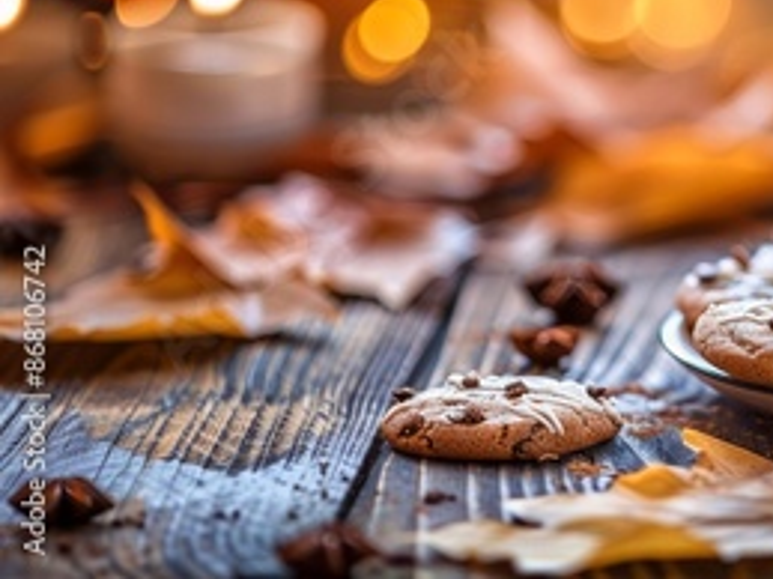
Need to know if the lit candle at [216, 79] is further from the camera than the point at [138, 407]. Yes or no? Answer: yes
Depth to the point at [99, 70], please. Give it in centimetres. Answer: about 123.3 centimetres
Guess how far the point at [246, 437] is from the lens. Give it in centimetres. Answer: about 85.1 centimetres
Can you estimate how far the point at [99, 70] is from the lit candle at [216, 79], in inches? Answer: about 3.2 inches
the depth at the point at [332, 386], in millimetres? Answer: about 904 millimetres
